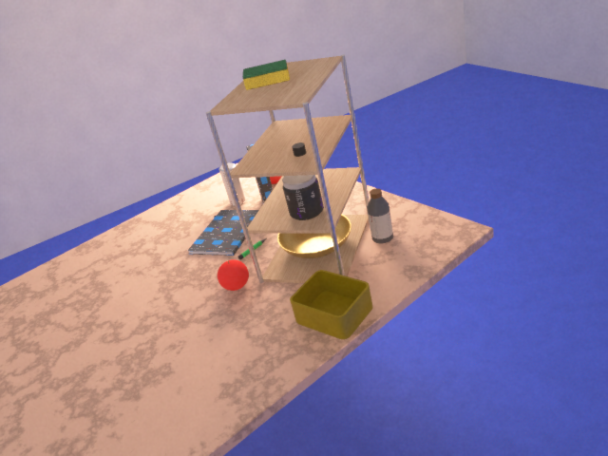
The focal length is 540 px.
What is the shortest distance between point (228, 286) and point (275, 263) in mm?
147

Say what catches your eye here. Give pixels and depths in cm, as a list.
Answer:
- sponge [265,74]: 119.7 cm
- jar [302,197]: 123.5 cm
- bin [333,301]: 124.8 cm
- bottle [379,218]: 136.5 cm

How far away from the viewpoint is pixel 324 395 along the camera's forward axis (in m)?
2.035

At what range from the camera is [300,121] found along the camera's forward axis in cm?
140.4

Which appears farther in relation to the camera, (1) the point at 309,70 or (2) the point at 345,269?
(2) the point at 345,269

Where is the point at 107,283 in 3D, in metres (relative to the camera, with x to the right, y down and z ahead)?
(-0.552, 0.156, 1.520)

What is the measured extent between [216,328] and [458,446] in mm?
978

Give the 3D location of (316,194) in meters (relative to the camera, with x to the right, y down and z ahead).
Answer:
(0.030, -0.078, 1.251)

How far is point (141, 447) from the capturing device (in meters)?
1.015

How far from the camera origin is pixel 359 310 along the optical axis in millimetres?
1157

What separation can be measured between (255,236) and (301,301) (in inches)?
15.64

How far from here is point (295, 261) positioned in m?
1.404

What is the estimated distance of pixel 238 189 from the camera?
5.648 feet

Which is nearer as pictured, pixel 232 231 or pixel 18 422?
pixel 18 422

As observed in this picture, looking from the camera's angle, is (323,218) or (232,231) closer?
(323,218)

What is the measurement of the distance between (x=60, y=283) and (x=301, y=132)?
0.842 meters

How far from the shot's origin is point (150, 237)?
169.6cm

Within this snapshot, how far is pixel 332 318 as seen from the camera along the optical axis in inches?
44.10
